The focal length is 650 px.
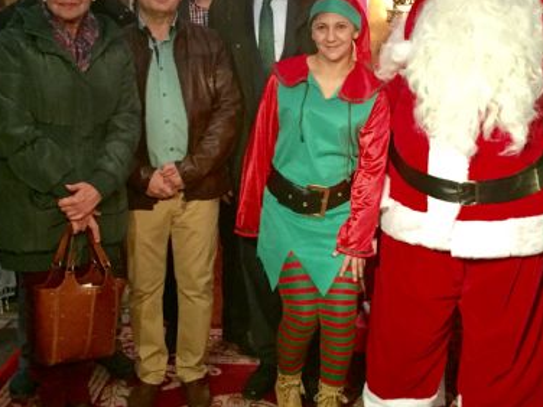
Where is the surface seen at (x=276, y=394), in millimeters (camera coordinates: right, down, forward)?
(24, 878, 3090)

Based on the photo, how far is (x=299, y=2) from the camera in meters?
3.20

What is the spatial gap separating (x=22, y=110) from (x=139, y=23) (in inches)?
30.0

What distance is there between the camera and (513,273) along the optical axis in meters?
2.49

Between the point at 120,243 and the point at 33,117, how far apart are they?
63cm

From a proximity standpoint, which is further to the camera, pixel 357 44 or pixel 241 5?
pixel 241 5

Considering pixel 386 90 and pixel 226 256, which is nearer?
pixel 386 90

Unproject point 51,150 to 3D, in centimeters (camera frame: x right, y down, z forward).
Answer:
(-80, -19, 237)

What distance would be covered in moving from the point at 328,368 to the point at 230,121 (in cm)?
114

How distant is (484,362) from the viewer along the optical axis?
260cm

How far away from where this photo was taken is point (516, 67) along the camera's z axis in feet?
7.77

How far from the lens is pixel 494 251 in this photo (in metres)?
2.43

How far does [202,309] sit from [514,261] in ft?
4.49

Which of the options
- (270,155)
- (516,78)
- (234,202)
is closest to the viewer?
(516,78)

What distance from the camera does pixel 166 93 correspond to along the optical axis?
2.82m

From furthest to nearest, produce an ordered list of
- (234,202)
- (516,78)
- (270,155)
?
1. (234,202)
2. (270,155)
3. (516,78)

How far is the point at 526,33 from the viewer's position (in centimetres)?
239

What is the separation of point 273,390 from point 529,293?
52.1 inches

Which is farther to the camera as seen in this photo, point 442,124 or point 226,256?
point 226,256

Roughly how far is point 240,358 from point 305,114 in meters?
1.57

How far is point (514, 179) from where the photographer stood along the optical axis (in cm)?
242

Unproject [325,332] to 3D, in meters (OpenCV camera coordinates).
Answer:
(0.23, 0.53, 2.77)

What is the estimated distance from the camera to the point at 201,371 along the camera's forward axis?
3104mm
